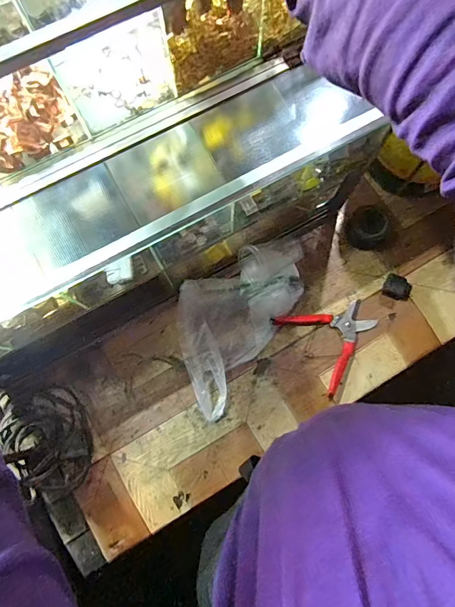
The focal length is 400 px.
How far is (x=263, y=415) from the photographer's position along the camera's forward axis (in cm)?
60.1

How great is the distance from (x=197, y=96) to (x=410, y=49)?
0.903 feet

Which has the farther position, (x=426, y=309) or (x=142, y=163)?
(x=426, y=309)

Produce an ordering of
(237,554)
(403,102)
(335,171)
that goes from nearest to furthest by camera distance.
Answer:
1. (403,102)
2. (237,554)
3. (335,171)

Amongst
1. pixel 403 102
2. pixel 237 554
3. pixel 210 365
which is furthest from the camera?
pixel 210 365

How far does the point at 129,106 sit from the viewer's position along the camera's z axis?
41.3 centimetres

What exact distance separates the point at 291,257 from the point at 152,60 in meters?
0.345

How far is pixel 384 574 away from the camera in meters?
0.235

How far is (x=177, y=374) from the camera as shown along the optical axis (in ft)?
2.006

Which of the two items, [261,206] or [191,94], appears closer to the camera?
[191,94]

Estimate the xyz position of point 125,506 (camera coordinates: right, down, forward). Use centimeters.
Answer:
(-14.4, 28.8, 56.7)

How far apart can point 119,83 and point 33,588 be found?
1.423ft

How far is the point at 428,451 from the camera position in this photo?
30.2 centimetres

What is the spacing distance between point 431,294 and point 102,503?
58.4 centimetres

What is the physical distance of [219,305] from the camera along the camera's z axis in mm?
609

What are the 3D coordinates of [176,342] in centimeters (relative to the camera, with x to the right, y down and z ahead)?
(-7.9, 6.1, 62.3)

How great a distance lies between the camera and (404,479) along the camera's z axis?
0.293m

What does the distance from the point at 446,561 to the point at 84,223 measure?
46.8cm

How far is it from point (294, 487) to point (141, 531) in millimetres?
327

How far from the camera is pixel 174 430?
593 millimetres

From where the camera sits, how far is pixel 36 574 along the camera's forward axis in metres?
0.175

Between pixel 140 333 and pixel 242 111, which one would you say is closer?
pixel 242 111

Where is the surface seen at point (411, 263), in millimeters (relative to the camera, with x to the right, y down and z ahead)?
(293, -63, 636)
